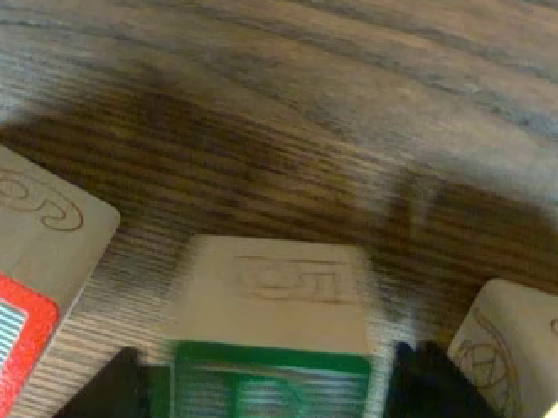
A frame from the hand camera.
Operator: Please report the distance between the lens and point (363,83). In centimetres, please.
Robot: 9 centimetres
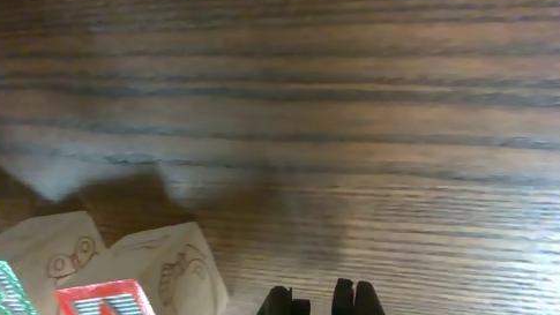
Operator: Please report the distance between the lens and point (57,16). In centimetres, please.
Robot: 11 centimetres
